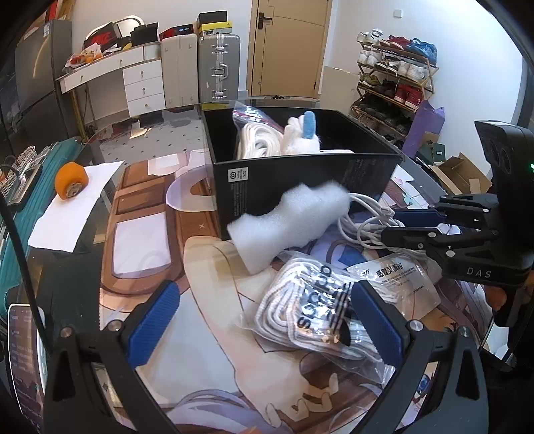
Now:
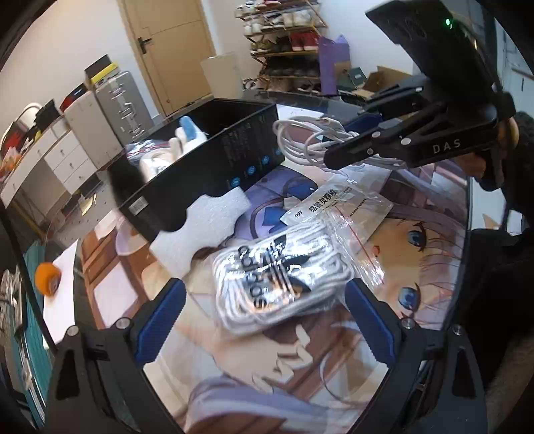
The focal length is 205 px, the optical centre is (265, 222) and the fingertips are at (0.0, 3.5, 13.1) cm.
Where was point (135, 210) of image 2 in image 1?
[232, 177]
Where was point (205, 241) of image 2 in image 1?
[294, 242]
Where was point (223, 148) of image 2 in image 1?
[345, 169]
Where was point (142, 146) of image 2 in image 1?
[251, 112]
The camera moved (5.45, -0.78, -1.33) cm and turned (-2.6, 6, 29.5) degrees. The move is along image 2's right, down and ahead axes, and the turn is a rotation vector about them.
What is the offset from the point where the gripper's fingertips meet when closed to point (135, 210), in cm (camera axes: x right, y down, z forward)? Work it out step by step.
Match in image 1: (232, 177)
Lens distortion: too large to triangulate
Depth by eye ≈ 13.3 cm
Right of the camera ≈ -9.9 cm
Down from the camera ≈ -0.9 cm
Offset = (right, down, depth) − fingertips = (-9.9, -0.9, 13.3) − (0.0, 3.5, 13.1) = (-9.9, -4.4, 0.2) cm
Is that point where the fingertips would close? no
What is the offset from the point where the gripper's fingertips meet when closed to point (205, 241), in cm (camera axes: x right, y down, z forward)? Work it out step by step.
Match in image 1: (294, 242)
Lens distortion: small
Without the rotation = (294, 242) rotated by (2.6, -6, -29.5) degrees = (277, 222)
Disparity in x = 277 − 205 = 72 px
Pixels from centre = 277 − 265 = 12 px
Depth = (focal length × move right − pixels from centre × move ahead) / disparity = (205 × 5.45 − 12 × (-1.33)) / 72 = (1117.25 − (-15.96)) / 72 = 1133.21 / 72 = 15.7 cm
Right of the camera ≈ -4.8 cm
Down from the camera ≈ 1.5 cm
Offset = (right, down, depth) − fingertips = (-4.8, 1.5, 15.7) − (0.0, 3.5, 13.1) = (-4.8, -2.0, 2.6) cm
Is that point where the fingertips would close? no
